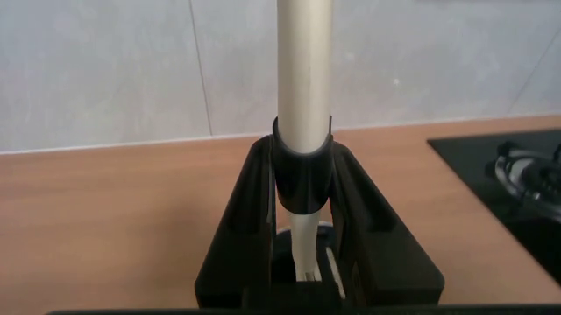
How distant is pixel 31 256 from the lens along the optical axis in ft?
1.347

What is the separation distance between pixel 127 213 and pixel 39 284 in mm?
145

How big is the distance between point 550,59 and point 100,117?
3.453 ft

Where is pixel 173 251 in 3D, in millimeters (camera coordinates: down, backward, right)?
(139, -432, -163)

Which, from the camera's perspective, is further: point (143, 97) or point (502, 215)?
point (143, 97)

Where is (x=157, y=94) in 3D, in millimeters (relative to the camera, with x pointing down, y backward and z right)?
(-139, -587, -254)

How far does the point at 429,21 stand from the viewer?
1.897 feet

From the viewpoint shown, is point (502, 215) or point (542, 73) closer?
point (502, 215)

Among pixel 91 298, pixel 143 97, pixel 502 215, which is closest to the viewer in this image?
pixel 91 298

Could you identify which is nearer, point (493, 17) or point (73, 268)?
point (73, 268)

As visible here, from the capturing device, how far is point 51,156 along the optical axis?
57.1cm

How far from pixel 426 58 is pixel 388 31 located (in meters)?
0.127

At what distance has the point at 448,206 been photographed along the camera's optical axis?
515 millimetres

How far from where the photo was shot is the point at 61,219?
1.518ft

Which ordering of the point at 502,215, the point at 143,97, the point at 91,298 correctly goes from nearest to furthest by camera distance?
the point at 91,298
the point at 502,215
the point at 143,97

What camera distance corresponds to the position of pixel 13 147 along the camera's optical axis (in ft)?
2.023

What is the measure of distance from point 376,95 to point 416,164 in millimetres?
187

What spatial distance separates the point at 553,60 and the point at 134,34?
941mm

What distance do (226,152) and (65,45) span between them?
34.7cm

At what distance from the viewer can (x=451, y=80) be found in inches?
27.21

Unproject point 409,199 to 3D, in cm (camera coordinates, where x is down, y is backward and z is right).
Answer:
(7.3, -54.1, 25.0)

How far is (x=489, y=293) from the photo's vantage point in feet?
1.332

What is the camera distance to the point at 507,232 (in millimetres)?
442
